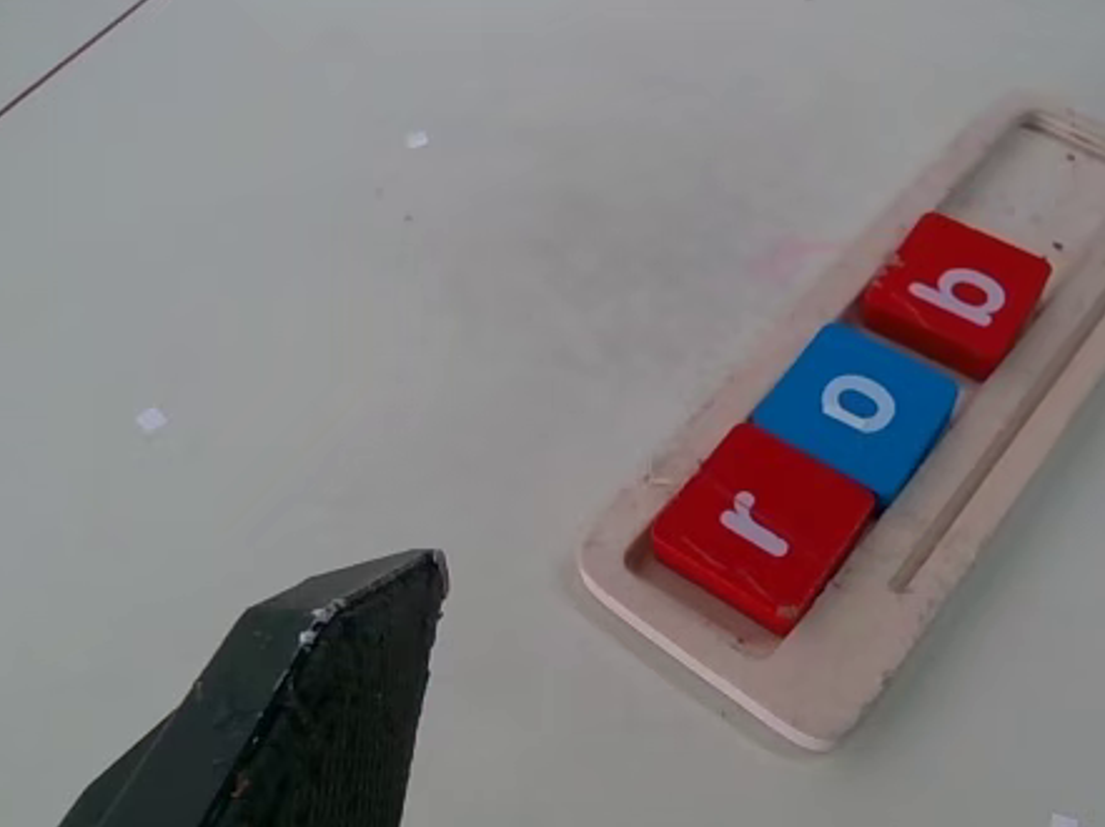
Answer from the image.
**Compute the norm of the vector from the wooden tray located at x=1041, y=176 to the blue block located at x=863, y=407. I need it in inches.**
They're about 3.4 inches apart.

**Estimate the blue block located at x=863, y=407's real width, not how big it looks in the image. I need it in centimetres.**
Roughly 3.1 centimetres.

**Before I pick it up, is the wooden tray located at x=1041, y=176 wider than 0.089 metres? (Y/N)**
N

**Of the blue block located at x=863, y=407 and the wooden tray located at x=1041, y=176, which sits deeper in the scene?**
Probably the wooden tray.

